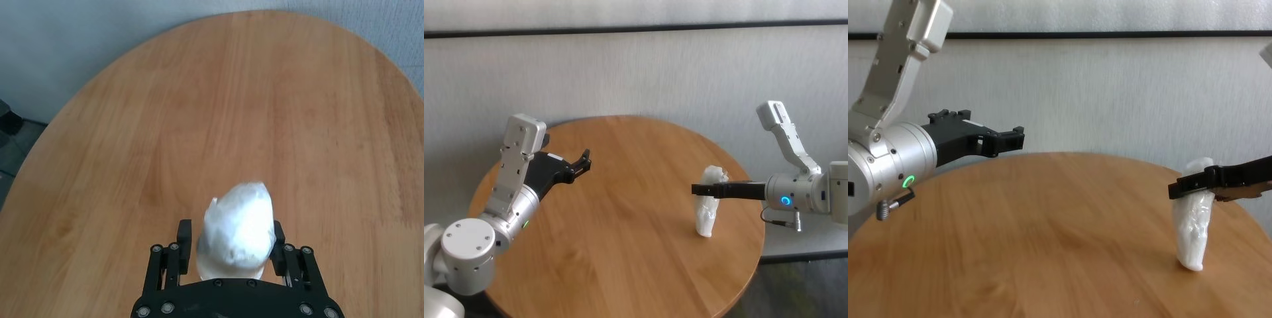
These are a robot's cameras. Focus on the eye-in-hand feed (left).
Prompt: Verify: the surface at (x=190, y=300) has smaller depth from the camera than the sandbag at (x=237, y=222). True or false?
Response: True.

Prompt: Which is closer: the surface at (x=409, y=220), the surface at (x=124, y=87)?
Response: The surface at (x=409, y=220).

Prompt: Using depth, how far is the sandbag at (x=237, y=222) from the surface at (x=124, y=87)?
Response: 39.7 cm.

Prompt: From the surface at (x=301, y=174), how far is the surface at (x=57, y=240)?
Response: 32.0 cm.

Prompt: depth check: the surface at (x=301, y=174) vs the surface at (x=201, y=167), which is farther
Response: The surface at (x=201, y=167).

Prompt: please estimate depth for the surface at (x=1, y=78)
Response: 134.0 cm.

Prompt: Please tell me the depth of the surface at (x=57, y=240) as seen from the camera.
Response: 34.5 cm.

